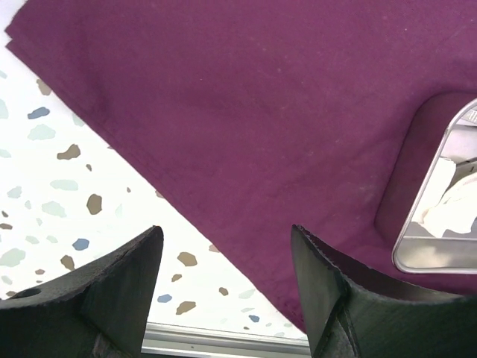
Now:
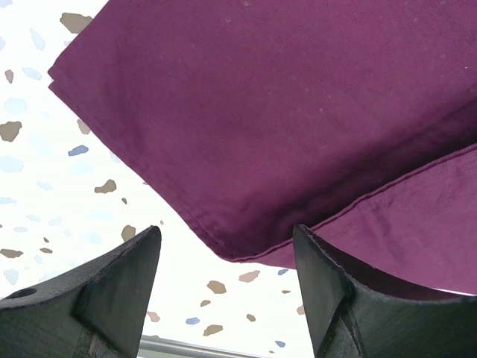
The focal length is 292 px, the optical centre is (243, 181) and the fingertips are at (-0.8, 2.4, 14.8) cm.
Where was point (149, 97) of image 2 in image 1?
[113, 58]
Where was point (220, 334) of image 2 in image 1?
[193, 310]
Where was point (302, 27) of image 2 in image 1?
out of view
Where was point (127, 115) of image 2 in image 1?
[91, 75]
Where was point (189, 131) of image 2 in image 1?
[154, 93]
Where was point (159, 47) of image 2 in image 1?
[121, 5]
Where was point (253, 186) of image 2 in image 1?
[220, 149]
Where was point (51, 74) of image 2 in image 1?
[8, 33]
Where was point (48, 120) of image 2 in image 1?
[6, 81]
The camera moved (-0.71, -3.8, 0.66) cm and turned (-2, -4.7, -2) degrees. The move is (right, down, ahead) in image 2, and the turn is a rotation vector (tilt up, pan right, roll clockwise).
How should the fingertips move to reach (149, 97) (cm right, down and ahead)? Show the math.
Same point in image 1: (113, 58)
Lens distortion: small
With the camera's turn undone = (113, 58) rotated by (2, 4.7, 2) degrees = (143, 46)
Shift in y = 46 - 97 = -51 px
Pixels from centre = 46 - 181 = -135 px
Depth = (focal length * move down - pixels from centre * move ahead) / shift = (292 * (-3.8) - (-135) * 0.66) / (-51) = (-1109.6 - (-89.1)) / (-51) = -1020.5 / (-51) = 20.0 cm
Right of the camera = (x - centre x) * depth / focal length = (149 - 243) * 20.0 / 292 = -6.4 cm
Down from the camera = (y - centre y) * depth / focal length = (97 - 181) * 20.0 / 292 = -5.8 cm
Offset = (right, down, depth) - fingertips = (-6.4, -5.8, 20.0) - (-0.8, 2.4, 14.8) = (-5.6, -8.2, 5.2) cm
Between the fingers? no
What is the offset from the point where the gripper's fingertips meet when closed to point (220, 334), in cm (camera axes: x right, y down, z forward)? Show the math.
Same point in image 1: (193, 310)
Lens distortion: small
With the camera's turn undone = (193, 310) rotated by (2, 4.7, 2) degrees = (214, 295)
Shift in y = 295 - 334 = -39 px
Pixels from centre = 295 - 181 = 114 px
Depth = (focal length * move down - pixels from centre * move ahead) / shift = (292 * (-3.8) - 114 * 0.66) / (-39) = (-1109.6 - 75.24) / (-39) = -1184.84 / (-39) = 30.4 cm
Right of the camera: about -2.4 cm
Down from the camera: about 16.1 cm
Offset = (right, down, depth) - fingertips = (-2.4, 16.1, 30.4) - (-0.8, 2.4, 14.8) = (-1.6, 13.7, 15.6) cm
Between the fingers? no
